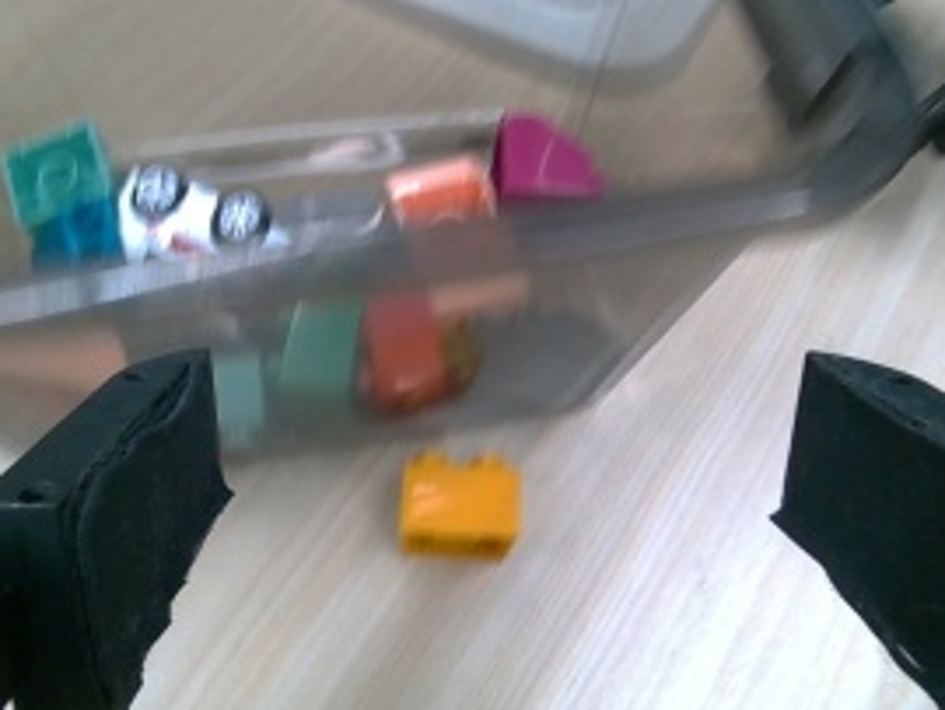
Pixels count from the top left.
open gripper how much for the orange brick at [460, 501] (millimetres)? 32 mm or so.
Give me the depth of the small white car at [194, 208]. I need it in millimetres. The depth is 223 mm.
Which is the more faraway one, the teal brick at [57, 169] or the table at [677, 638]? The teal brick, I'd say.
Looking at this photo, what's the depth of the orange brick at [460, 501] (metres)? It's about 0.204 m away.
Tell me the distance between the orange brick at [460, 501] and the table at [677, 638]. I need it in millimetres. They're about 78 mm apart.
